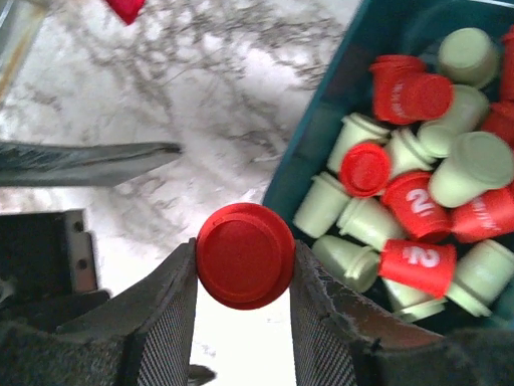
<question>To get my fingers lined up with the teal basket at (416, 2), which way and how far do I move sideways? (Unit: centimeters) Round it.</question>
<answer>12 centimeters right</answer>
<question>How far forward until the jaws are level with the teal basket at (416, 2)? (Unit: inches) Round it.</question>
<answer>8 inches</answer>
